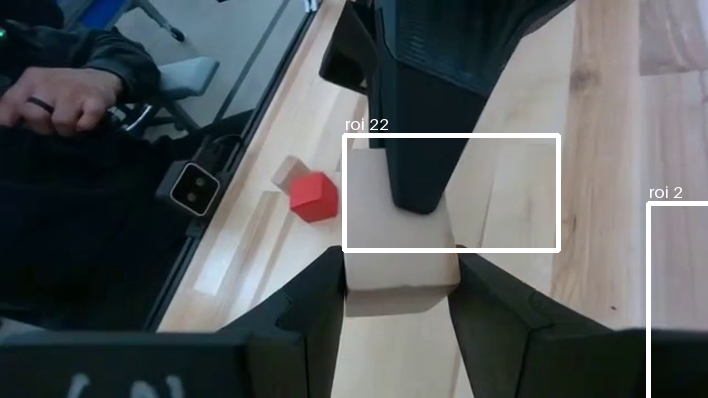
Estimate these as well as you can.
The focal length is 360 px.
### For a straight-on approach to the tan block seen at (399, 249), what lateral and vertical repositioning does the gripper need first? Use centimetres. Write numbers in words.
Right: zero centimetres and up: one centimetre

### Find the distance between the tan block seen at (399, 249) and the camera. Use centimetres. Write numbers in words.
Nine centimetres

